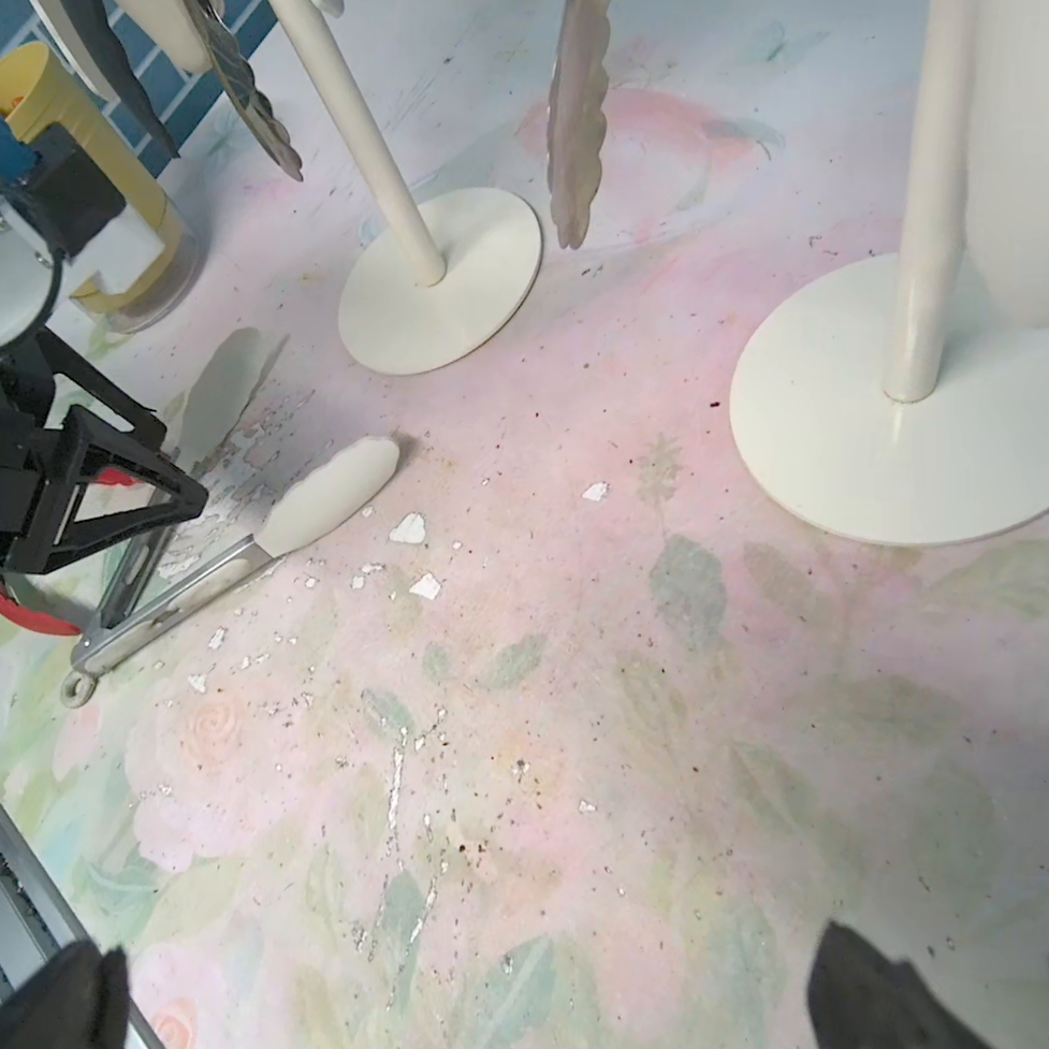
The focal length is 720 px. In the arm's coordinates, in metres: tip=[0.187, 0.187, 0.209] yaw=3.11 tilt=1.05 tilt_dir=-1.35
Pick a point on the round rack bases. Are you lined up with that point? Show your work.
Round rack bases: at (440, 293)
Going straight down, the gripper lands at: (675, 998)
Offset right in the picture ≈ -0.086 m
Offset up in the picture ≈ 0.357 m
Picture right, in the arm's axes = (cos(yaw), sin(yaw)) = (cos(3.11), sin(3.11)) = (-1.000, 0.032)
Picture up, in the arm's axes = (-sin(yaw), cos(yaw)) = (-0.032, -1.000)
Move = offset right · picture right + offset up · picture up = -0.086 · (-1.000, 0.032) + 0.357 · (-0.032, -1.000) = (0.075, -0.360) m
Goal = tip + move = (0.187, 0.187) + (0.075, -0.360) = (0.262, -0.173) m
Length of the move = √(0.075² + (-0.360)²) = 0.368 m
Lined up (within 0.02 m)? 0.368 ≥ 0.02, so no
